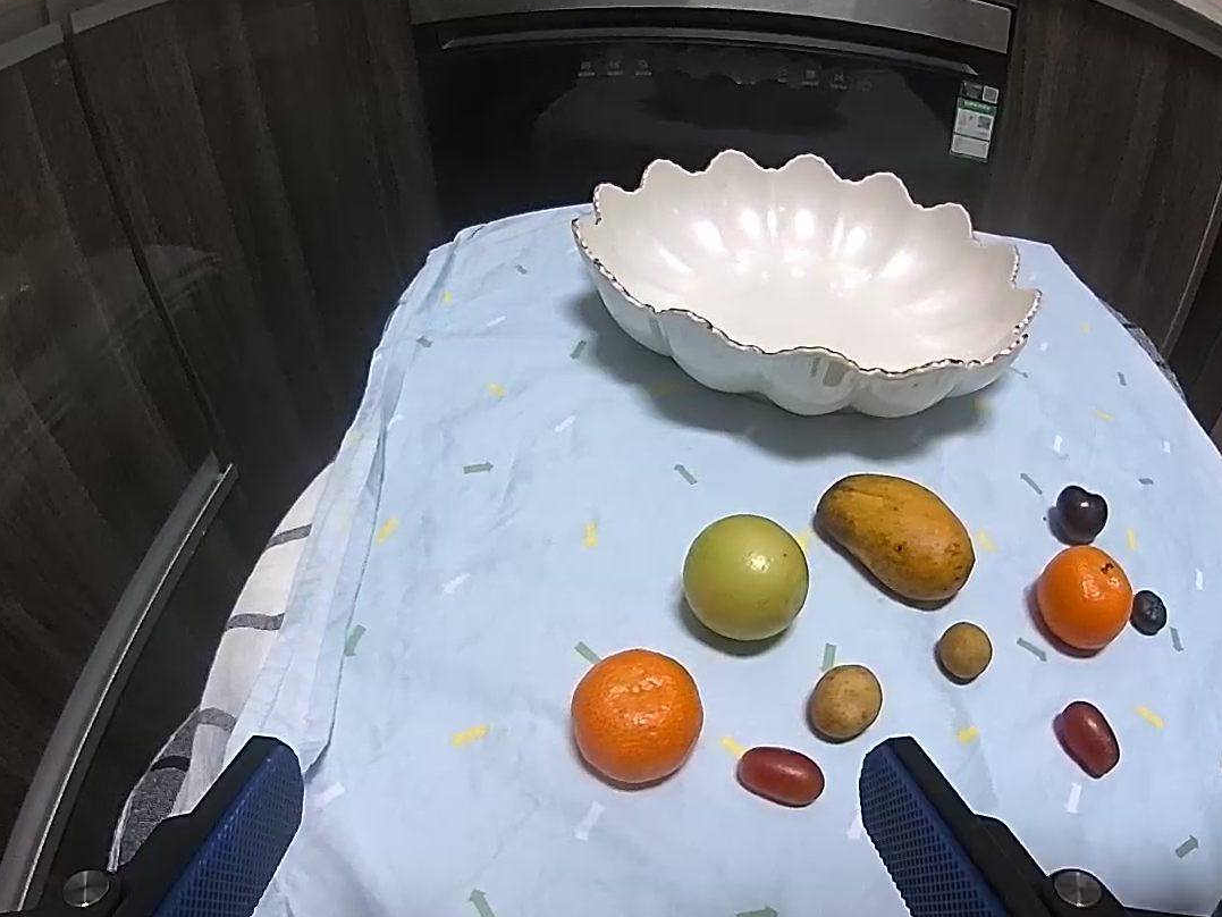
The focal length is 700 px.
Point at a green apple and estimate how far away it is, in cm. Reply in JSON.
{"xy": [746, 578], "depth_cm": 24.5}
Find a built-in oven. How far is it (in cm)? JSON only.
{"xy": [702, 80], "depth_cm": 55.0}
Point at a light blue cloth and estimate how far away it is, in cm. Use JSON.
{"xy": [542, 864], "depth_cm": 21.8}
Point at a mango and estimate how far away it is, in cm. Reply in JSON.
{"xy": [895, 535], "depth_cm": 26.8}
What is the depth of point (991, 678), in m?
0.249
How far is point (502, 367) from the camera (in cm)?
39.7
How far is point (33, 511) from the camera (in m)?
0.284
